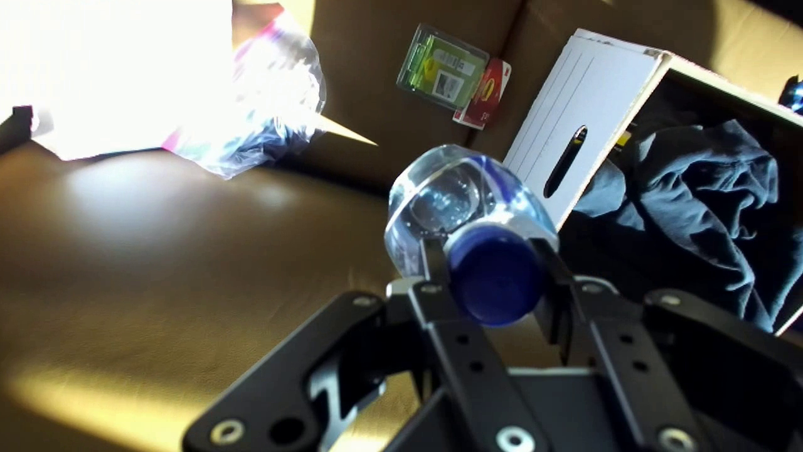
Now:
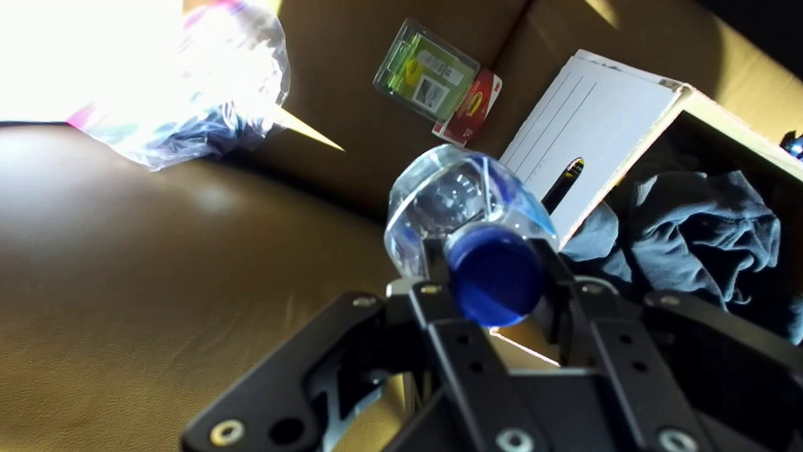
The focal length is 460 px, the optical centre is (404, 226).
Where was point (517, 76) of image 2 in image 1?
[524, 60]
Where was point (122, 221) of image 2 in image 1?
[212, 221]
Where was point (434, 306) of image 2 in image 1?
on the gripper
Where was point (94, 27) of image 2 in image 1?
[168, 68]
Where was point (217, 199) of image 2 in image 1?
[277, 198]
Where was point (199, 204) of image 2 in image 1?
[266, 202]
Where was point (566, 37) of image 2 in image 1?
[565, 19]
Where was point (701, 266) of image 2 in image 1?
[706, 208]
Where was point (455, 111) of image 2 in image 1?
[471, 98]
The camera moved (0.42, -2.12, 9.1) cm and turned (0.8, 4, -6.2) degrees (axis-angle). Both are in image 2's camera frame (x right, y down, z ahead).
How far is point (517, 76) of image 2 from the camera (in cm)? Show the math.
Same point in image 1: (524, 60)
Lens distortion: small
Corrected for the turn = (524, 60) rotated by (-0.8, -4, 6.2) degrees = (506, 82)
Parallax in x = 506 - 517 = -11 px
Pixels from centre = 506 - 404 = 102 px
Depth = (focal length * move right - pixels from centre * move ahead) / parallax = (460 * 0.42 - 102 * 9.1) / (-11) = (193.2 - 928.2) / (-11) = -735 / (-11) = 66.8 cm
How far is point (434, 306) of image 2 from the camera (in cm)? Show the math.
Same point in image 1: it moves with the camera, so can't triangulate
Depth ~ 12.0 cm
